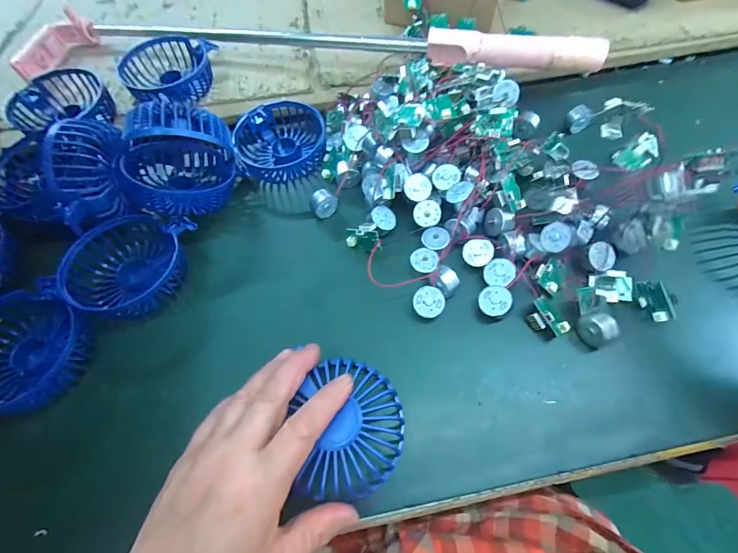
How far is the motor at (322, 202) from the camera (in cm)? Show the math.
Opposite edges: (323, 188), (323, 219)
Actual size ≈ 2.9 cm
Size in pixels = 219 - 188 = 31 px
Focal length ≈ 360 px
Depth = focal length × actual size / size in pixels = 360 × 2.9 / 31 = 33.7 cm
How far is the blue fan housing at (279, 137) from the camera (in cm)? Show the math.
Opposite edges: (232, 142), (326, 142)
Actual size ≈ 9.7 cm
Size in pixels = 326 - 232 = 94 px
Depth = focal length × actual size / size in pixels = 360 × 9.7 / 94 = 37.1 cm
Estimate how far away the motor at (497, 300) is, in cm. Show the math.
Opposite edges: (477, 302), (513, 302)
Actual size ≈ 2.7 cm
Size in pixels = 513 - 477 = 36 px
Depth = focal length × actual size / size in pixels = 360 × 2.7 / 36 = 27.0 cm
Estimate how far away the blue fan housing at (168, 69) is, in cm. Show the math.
Opposite edges: (117, 69), (212, 70)
Actual size ≈ 10.3 cm
Size in pixels = √((212 - 117)² + (70 - 69)²) = 95 px
Depth = focal length × actual size / size in pixels = 360 × 10.3 / 95 = 39.0 cm
